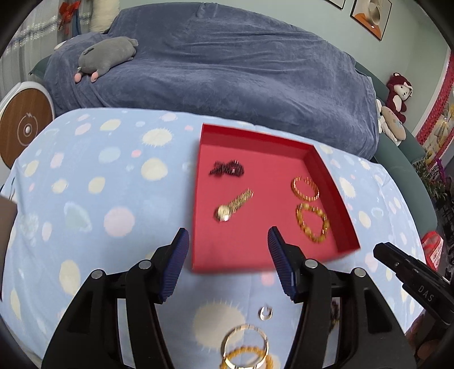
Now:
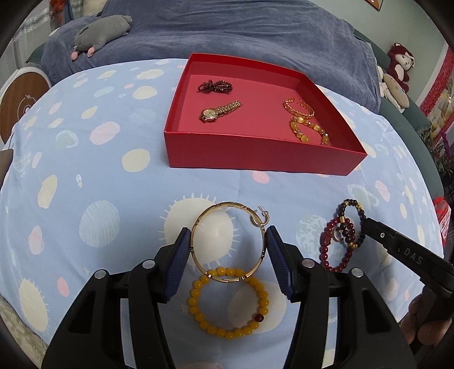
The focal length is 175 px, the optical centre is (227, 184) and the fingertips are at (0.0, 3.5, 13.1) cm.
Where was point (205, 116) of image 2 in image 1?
[220, 217]
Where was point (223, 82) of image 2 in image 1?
[234, 163]
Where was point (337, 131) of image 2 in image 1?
[337, 217]
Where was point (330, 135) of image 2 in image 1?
[331, 221]
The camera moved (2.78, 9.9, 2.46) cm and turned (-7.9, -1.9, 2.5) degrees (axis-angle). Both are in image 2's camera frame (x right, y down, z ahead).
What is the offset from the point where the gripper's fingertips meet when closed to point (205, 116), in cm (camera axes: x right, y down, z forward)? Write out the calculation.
In image 1: (220, 217)
Lens distortion: small
Without the rotation = (220, 217) rotated by (7.9, 1.9, -2.5) degrees = (227, 193)
Shift in y = 193 - 116 = 77 px
Pixels from centre = 193 - 184 = 9 px
Depth = (focal length * move down - pixels from centre * move ahead) / shift = (175 * 9.9 - 9 * 2.46) / 77 = (1732.5 - 22.14) / 77 = 1710.36 / 77 = 22.2 cm
Right of the camera: about -2.9 cm
Down from the camera: about -9.1 cm
From the fingertips = (right, down, depth) - fingertips = (-2.9, -9.1, 22.2) - (0.0, 3.5, 13.1) = (-2.9, -12.6, 9.1) cm
Between the fingers? no
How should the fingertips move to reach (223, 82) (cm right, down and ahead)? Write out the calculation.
In image 1: (234, 163)
Lens distortion: too large to triangulate
Depth by eye: about 26.6 cm
Right of the camera: about -0.7 cm
Down from the camera: about -17.7 cm
From the fingertips = (right, down, depth) - fingertips = (-0.7, -17.7, 26.6) - (0.0, 3.5, 13.1) = (-0.7, -21.2, 13.5) cm
Between the fingers? no
